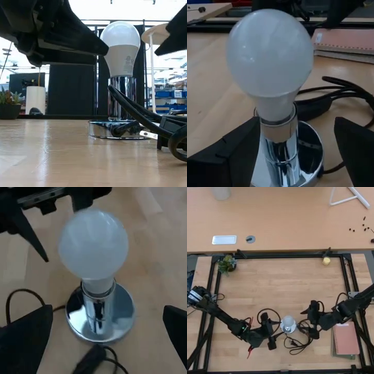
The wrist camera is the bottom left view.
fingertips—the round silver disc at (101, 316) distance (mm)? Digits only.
108
